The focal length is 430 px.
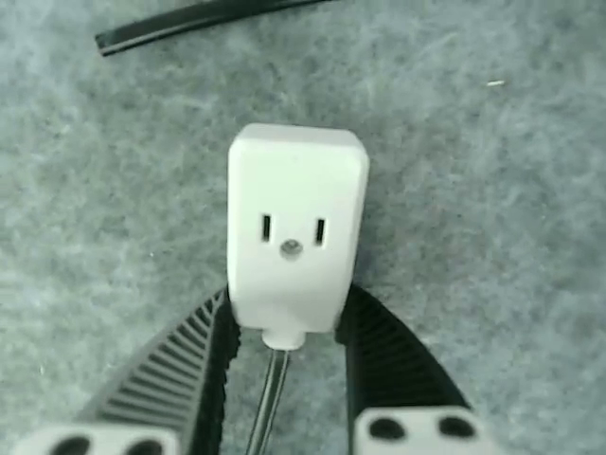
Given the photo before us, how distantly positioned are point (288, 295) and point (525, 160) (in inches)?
3.01

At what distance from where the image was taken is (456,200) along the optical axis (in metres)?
0.122

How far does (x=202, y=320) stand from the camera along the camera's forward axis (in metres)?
0.105

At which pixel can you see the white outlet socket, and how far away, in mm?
[295, 228], 98 mm

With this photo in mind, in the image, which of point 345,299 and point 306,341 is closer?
point 345,299

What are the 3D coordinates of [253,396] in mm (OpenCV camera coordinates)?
(-15, 52, 132)

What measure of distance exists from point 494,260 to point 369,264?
3.6 centimetres

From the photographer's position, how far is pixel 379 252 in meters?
0.125

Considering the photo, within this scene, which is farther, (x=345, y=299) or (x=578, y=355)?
(x=578, y=355)

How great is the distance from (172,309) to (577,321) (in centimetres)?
12.1

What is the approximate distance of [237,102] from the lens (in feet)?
0.388

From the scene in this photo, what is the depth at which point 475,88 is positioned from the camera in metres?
0.118

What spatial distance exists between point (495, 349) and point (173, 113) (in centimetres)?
11.6

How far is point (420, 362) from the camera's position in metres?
0.093

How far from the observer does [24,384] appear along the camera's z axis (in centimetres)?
13.2

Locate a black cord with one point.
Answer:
[190, 19]

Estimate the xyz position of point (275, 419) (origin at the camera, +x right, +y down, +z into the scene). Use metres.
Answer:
(-0.008, 0.059, 0.133)

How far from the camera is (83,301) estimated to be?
0.127 meters
